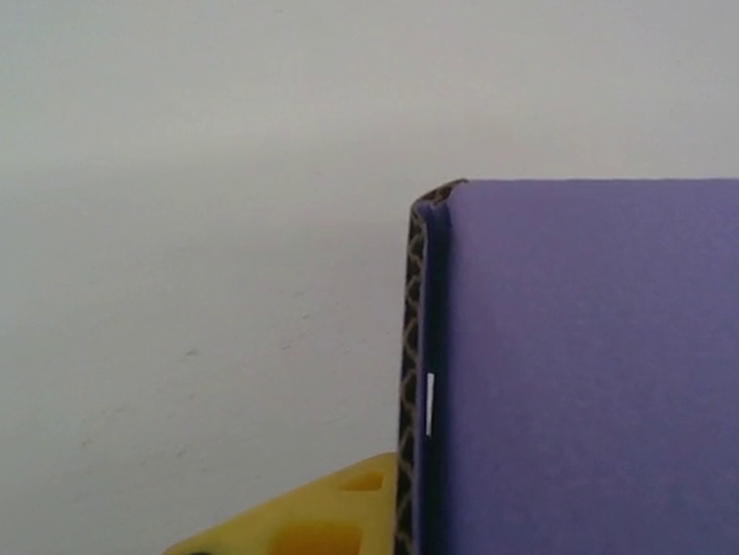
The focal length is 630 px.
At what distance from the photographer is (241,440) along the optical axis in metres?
0.146

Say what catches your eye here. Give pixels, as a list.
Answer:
- paper box (669, 398)

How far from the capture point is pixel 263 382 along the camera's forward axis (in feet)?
0.509

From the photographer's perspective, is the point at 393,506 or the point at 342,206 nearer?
the point at 393,506

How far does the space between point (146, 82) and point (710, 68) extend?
0.223m

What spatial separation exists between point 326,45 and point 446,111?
0.054 metres

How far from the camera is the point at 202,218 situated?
0.183 metres

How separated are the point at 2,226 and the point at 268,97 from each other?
0.090m

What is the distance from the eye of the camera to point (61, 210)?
0.589 feet

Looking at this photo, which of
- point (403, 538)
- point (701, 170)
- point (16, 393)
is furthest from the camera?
point (701, 170)

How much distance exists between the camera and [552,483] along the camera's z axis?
61mm

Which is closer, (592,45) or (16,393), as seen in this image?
(16,393)

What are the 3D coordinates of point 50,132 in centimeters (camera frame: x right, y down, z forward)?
(-9.8, -4.5, 19.6)

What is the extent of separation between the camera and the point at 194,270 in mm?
173

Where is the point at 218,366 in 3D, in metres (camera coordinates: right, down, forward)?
(-0.037, 0.022, 0.157)

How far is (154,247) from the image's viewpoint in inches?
6.93

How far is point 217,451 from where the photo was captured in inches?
5.68

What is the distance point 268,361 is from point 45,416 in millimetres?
50
